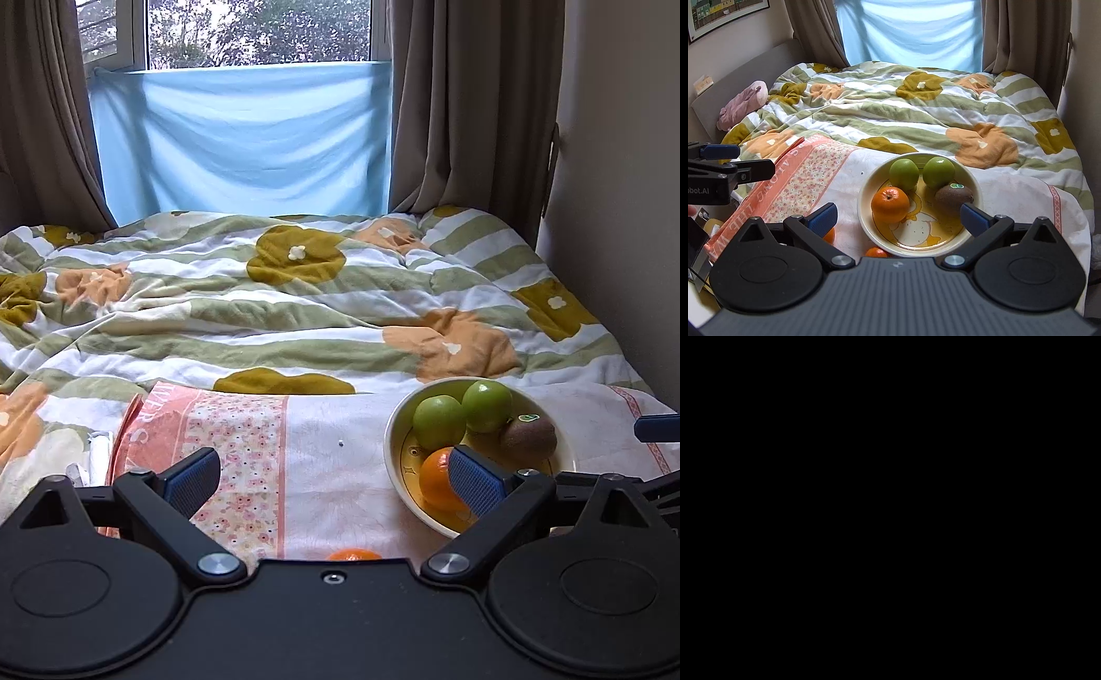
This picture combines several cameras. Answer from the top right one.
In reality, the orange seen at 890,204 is 58 mm wide.
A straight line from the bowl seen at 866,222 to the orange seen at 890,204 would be 47 mm long.
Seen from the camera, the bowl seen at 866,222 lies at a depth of 278 mm.
